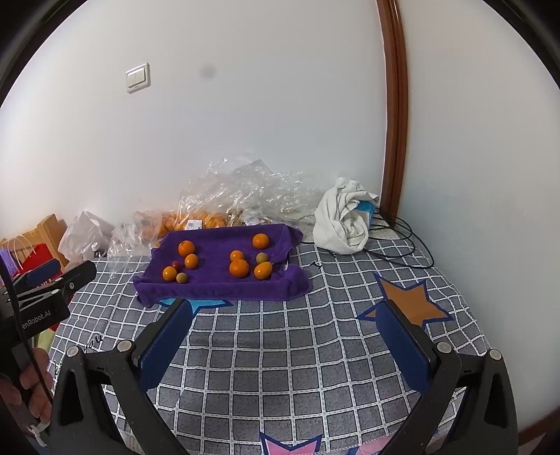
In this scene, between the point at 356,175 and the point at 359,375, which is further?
the point at 356,175

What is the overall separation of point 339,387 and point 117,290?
525 mm

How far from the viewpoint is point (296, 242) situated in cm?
54.2

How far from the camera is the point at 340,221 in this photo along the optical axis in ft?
1.602

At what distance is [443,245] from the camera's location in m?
0.456

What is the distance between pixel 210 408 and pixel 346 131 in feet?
2.452

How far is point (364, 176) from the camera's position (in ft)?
2.238

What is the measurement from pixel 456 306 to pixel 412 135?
0.497 m

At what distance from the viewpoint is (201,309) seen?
1.246 ft

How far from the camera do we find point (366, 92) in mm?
524

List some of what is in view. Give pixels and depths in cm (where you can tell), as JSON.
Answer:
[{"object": "purple towel", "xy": [217, 283]}, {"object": "greenish fruit", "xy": [263, 258], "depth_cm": 46.7}]

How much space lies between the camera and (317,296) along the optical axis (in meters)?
0.395

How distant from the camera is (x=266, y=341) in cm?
32.1

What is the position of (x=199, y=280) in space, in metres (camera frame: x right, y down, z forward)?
(-0.184, 0.093, 0.437)

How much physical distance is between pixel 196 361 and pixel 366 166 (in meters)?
0.717

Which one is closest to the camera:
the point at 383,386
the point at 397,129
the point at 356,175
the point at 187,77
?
the point at 383,386

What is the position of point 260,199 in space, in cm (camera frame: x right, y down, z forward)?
(-7.0, -11.2, 61.8)

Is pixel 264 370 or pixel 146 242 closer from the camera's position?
pixel 264 370
